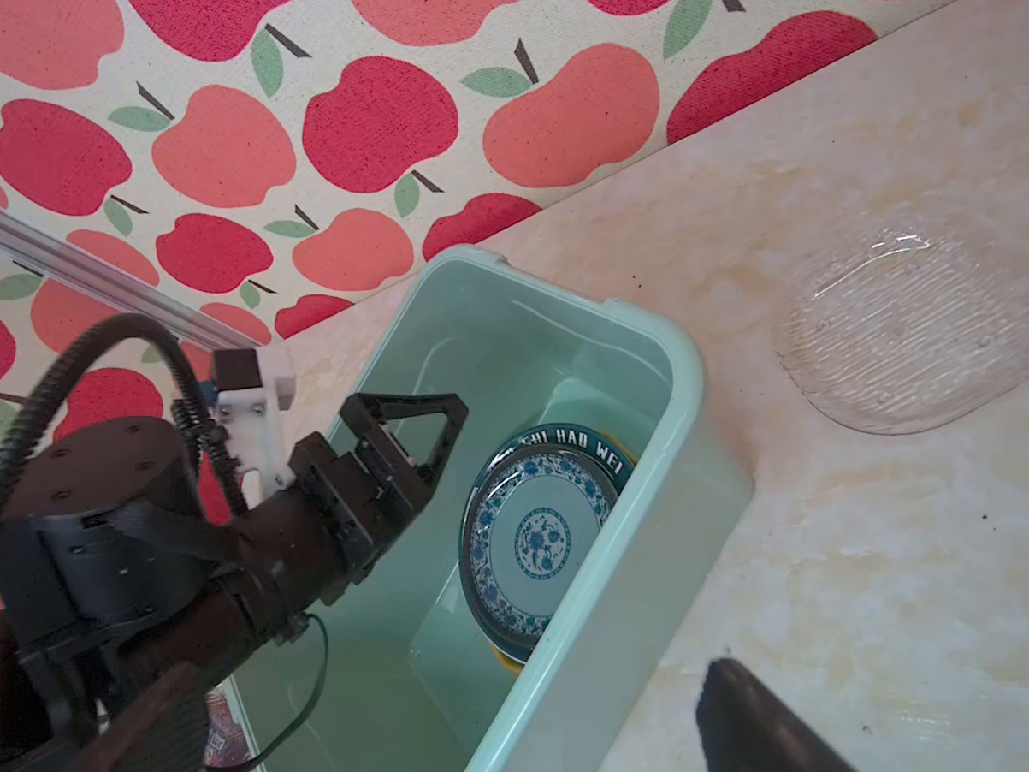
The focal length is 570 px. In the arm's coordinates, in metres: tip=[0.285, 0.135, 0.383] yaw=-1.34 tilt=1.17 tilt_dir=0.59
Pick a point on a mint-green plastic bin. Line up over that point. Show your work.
Mint-green plastic bin: at (598, 656)
Spot straight below the gripper: (855, 737)
Gap right in the picture ~ -0.094 m
Gap up in the picture ~ 0.037 m
Picture right, in the arm's axes = (cos(yaw), sin(yaw)) = (cos(-1.34), sin(-1.34)) = (0.229, -0.973)
Picture up, in the arm's axes = (-sin(yaw), cos(yaw)) = (0.973, 0.229)
Move = gap right * picture right + gap up * picture up = -0.094 * (0.229, -0.973) + 0.037 * (0.973, 0.229) = (0.014, 0.100) m
Goal = tip + move = (0.285, 0.135) + (0.014, 0.100) = (0.299, 0.235) m
Distance to move = sqrt(0.014**2 + 0.100**2) = 0.101 m
Lined up to begin with (within 0.02 m)? 0.101 >= 0.02, so no
